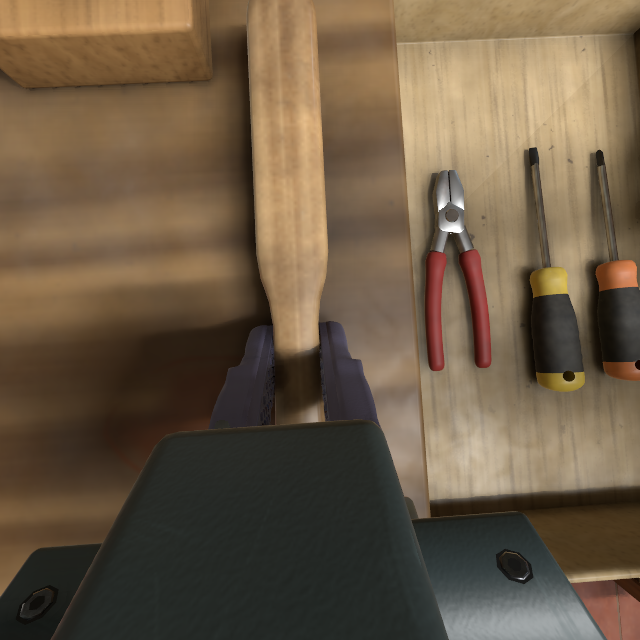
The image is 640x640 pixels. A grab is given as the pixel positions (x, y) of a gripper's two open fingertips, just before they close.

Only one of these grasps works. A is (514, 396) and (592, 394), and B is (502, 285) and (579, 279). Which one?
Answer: B

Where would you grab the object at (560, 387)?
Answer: [[503, 277], [582, 301]]

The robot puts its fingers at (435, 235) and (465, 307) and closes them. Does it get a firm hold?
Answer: No

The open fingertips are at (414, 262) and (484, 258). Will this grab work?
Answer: Yes

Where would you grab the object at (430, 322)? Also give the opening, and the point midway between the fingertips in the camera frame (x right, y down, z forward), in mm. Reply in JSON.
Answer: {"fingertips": [[411, 272], [489, 269]], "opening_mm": 69, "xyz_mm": [115, -43, 315]}

